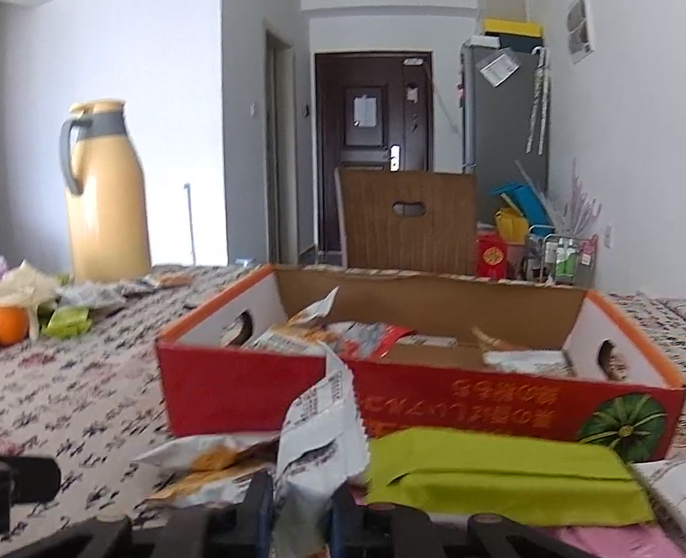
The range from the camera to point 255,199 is 136.3 in.
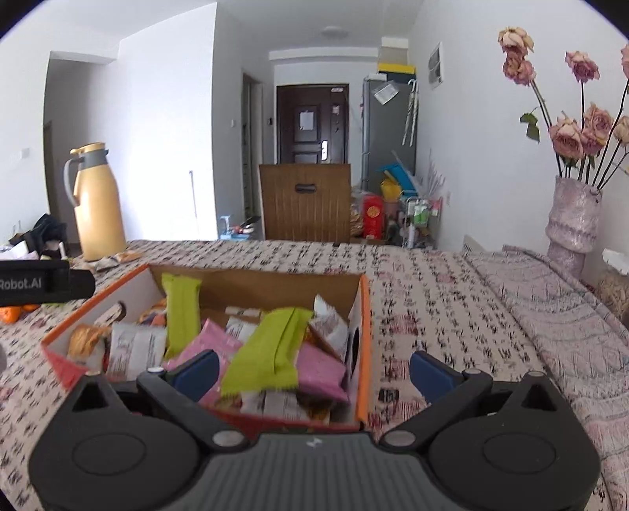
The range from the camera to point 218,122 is 98.9 in.
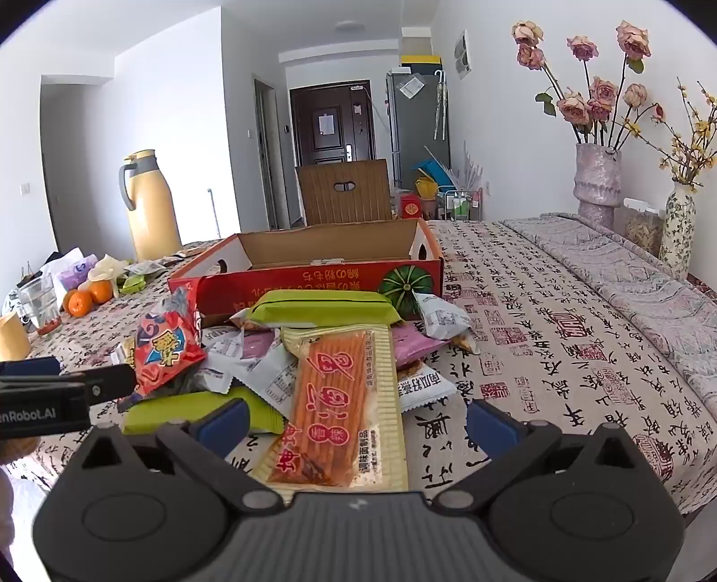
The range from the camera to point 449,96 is 96.9 in.
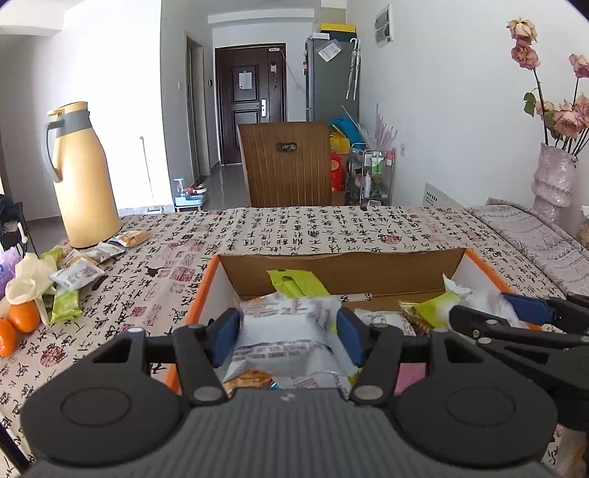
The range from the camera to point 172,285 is 14.7 in.
